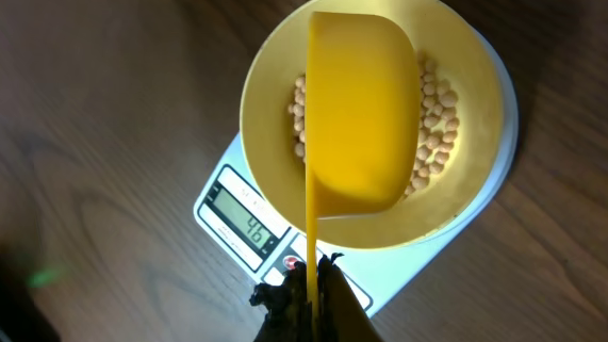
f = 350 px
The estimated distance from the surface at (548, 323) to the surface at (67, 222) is 41.9 cm.
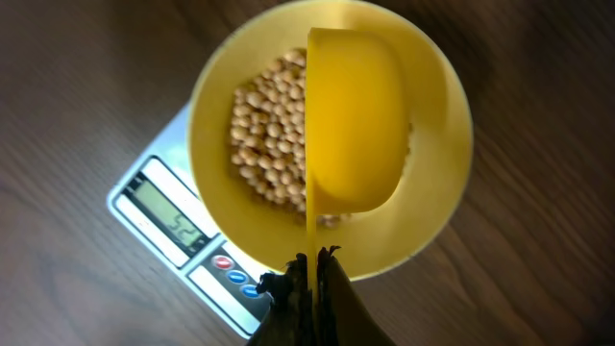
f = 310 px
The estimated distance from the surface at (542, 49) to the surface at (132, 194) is 28.0 cm.
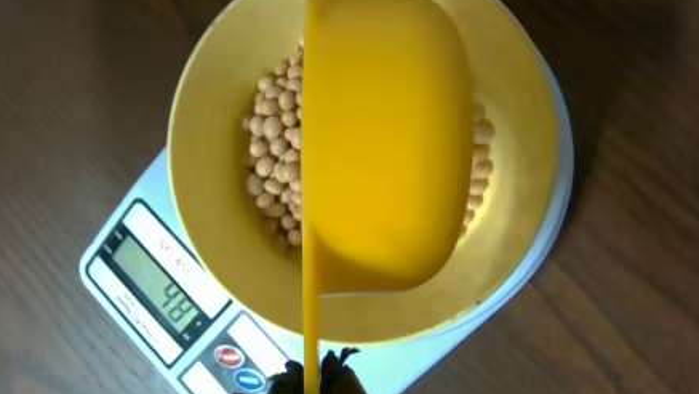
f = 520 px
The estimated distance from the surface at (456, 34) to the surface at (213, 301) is 17.2 cm.
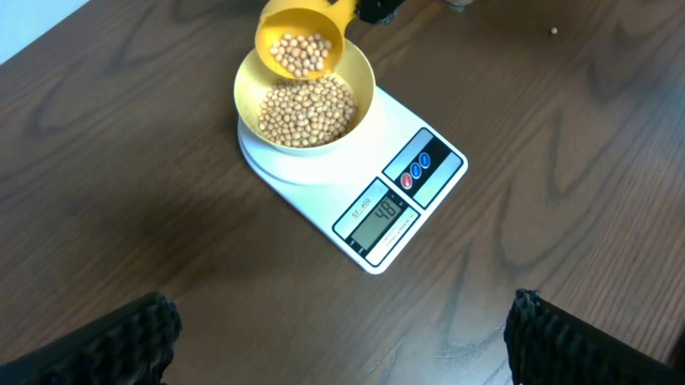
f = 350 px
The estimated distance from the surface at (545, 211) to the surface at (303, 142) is 24.9 cm.
